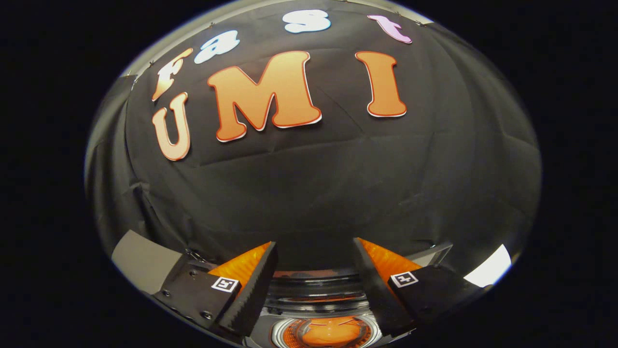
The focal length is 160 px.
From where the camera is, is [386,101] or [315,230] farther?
[315,230]

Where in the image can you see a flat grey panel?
(142, 261)

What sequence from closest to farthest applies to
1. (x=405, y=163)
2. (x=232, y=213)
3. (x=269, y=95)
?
(x=269, y=95)
(x=405, y=163)
(x=232, y=213)

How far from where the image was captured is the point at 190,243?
77.6 centimetres

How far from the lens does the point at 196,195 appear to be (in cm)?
60.6

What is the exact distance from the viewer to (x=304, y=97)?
44.6 centimetres

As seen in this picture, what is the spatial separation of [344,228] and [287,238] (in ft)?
0.88

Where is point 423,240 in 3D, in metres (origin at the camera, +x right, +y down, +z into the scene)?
(0.713, 0.448, 0.769)

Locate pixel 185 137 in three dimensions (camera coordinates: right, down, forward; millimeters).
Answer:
(-552, -210, 488)

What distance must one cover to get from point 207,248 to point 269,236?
0.54 meters

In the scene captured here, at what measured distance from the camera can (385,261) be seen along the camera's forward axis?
0.318 feet

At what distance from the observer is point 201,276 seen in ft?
0.20

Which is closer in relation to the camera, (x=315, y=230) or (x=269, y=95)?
(x=269, y=95)

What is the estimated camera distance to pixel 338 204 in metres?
0.61

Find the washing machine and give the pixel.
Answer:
(314,295)

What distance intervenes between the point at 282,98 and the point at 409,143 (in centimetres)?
49.9

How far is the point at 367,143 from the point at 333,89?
244mm

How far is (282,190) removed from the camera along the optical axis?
1.912 feet

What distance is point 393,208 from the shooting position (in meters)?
0.64
